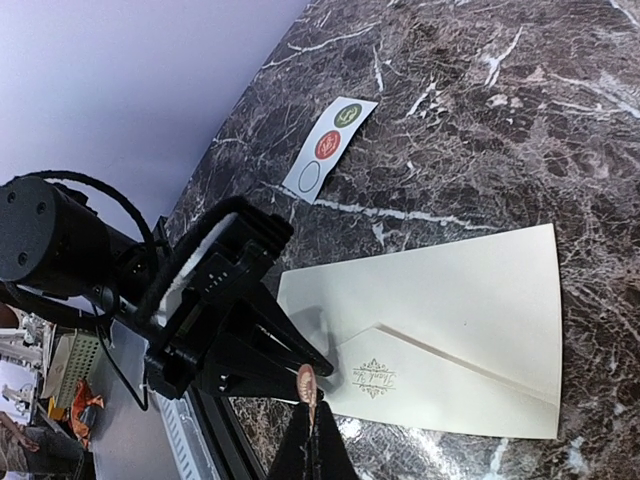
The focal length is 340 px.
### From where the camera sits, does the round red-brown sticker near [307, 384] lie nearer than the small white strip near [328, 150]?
yes

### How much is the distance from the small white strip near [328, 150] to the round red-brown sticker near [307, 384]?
Taking depth into account, the small white strip near [328, 150] and the round red-brown sticker near [307, 384] are 0.252 metres apart.

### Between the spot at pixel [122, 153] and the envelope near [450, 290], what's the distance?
The distance from the spot at pixel [122, 153] to the envelope near [450, 290] is 0.595 metres.

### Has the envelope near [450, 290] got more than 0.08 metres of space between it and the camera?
yes

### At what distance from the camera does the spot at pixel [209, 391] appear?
The camera is separated from the spot at pixel [209, 391] by 0.207 metres.

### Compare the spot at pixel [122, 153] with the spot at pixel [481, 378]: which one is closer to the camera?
Of the two, the spot at pixel [122, 153] and the spot at pixel [481, 378], the one nearest the camera is the spot at pixel [481, 378].

